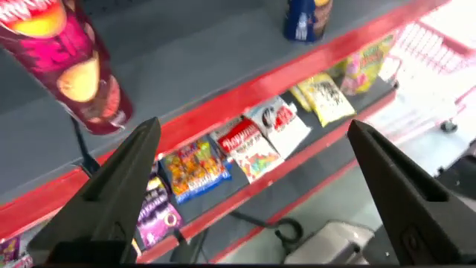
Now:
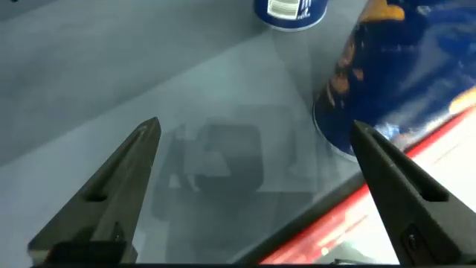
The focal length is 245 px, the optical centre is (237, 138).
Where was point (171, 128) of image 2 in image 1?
[223, 38]
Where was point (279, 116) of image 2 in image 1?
[272, 33]
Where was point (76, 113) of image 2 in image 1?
[177, 34]
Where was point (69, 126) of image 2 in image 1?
[175, 39]
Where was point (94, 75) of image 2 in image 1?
[183, 21]
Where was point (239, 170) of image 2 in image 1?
[255, 50]
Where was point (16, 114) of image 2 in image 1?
[148, 36]
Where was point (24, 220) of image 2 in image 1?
[162, 67]
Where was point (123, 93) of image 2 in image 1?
[199, 27]
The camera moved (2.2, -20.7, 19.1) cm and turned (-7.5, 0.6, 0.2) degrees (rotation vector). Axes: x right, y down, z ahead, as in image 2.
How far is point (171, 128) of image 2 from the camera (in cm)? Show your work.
In image 1: (223, 38)
Lens distortion: small
Without the rotation = (223, 38) rotated by (7.5, -0.6, -0.2) degrees = (219, -2)
Parallax in y = -2 − 128 = -130 px
Pixels from centre = -2 − 138 = -140 px
Depth = (focal length × move down − pixels from centre × move ahead) ÷ parallax = (245 × (-20.7) − (-140) × 19.1) ÷ (-130) = (-5071.5 − (-2674)) ÷ (-130) = -2397.5 ÷ (-130) = 18.4 cm
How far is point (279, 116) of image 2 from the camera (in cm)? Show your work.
In image 1: (272, 33)
Lens distortion: small
Without the rotation = (272, 33) rotated by (7.5, -0.6, -0.2) degrees = (271, -7)
Parallax in y = -7 − 116 = -123 px
Pixels from centre = -7 − 138 = -145 px
Depth = (focal length × move down − pixels from centre × move ahead) ÷ parallax = (245 × (-20.7) − (-145) × 19.1) ÷ (-123) = (-5071.5 − (-2769.5)) ÷ (-123) = -2302 ÷ (-123) = 18.7 cm
